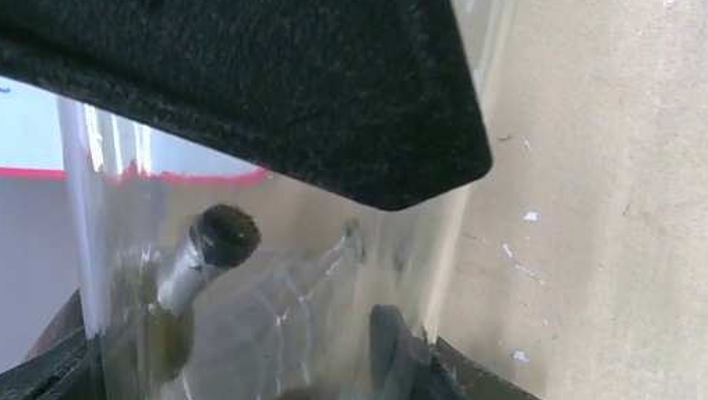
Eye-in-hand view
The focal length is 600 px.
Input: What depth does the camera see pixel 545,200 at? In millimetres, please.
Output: around 312 millimetres
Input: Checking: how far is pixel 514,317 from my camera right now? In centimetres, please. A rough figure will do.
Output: around 32 centimetres
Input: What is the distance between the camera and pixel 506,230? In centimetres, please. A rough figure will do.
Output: around 33 centimetres
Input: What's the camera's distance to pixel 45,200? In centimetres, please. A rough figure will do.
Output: around 59 centimetres
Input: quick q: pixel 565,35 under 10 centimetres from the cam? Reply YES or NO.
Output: NO
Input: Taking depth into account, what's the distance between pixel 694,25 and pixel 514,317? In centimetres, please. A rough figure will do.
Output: around 15 centimetres
